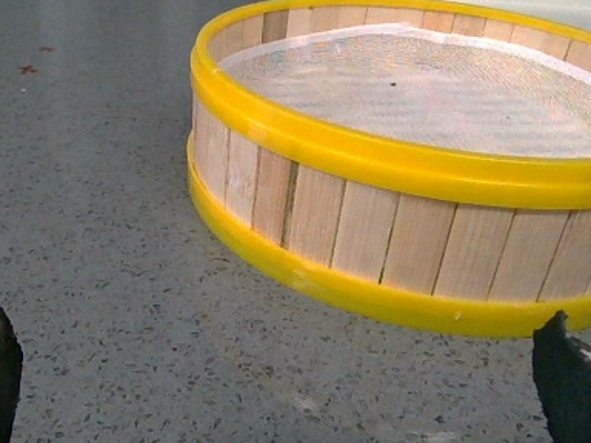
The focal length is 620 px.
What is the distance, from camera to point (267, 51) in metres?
0.347

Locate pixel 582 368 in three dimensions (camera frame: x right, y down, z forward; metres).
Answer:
(0.041, 0.021, 0.093)

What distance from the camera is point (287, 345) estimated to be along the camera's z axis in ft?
0.680

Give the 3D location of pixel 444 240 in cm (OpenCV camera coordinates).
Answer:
(4.7, 0.6, 20.5)

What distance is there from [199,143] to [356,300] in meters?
0.094

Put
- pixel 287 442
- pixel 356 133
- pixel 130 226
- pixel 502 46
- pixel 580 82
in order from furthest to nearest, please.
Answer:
pixel 502 46 > pixel 580 82 > pixel 130 226 > pixel 356 133 > pixel 287 442

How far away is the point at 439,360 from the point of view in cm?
21.1

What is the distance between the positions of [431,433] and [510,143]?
0.164m

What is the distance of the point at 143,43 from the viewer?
48.1 centimetres

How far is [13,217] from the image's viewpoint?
25.2cm

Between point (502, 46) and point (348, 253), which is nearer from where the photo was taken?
point (348, 253)

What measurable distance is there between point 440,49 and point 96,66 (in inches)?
9.13

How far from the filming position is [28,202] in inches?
10.38

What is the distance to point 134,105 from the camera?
14.52 inches

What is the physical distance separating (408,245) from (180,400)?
8.9 centimetres

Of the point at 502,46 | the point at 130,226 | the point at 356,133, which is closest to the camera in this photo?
the point at 356,133

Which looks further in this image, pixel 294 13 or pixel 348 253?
pixel 294 13

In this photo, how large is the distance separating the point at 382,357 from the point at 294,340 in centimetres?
2.9

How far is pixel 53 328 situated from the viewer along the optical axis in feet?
0.652

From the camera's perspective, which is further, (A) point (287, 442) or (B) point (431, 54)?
(B) point (431, 54)

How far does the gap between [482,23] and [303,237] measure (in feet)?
0.728

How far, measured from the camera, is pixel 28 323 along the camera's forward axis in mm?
199

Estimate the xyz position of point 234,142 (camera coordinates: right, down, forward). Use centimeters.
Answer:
(-2.3, -2.9, 22.6)
